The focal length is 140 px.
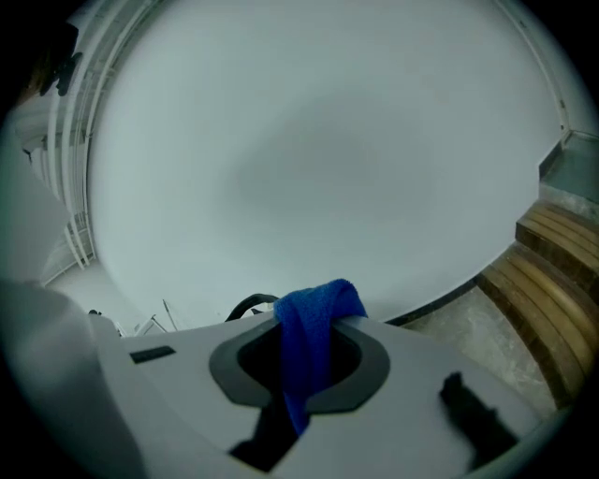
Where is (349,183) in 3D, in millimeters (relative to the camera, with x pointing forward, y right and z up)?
(349, 126, 145)

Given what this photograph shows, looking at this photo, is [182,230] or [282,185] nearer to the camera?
[282,185]

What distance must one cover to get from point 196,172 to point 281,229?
366 mm

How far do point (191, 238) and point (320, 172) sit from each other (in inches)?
22.55

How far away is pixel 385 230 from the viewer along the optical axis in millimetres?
372

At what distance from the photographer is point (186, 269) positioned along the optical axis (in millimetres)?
609

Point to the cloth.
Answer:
(316, 313)

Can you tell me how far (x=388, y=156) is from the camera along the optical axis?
306mm

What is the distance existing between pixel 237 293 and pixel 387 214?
671mm

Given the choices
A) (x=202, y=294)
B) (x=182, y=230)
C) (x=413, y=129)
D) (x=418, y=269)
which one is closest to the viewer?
(x=413, y=129)

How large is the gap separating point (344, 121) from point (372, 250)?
1.207ft

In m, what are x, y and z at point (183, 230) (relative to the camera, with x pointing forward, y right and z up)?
(0.507, -0.509, 0.035)

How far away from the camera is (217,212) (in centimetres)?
44.6

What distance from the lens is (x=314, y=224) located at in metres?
0.407

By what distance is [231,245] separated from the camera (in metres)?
0.491

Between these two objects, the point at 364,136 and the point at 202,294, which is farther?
the point at 202,294

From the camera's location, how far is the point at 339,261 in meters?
0.438

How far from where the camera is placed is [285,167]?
0.360m
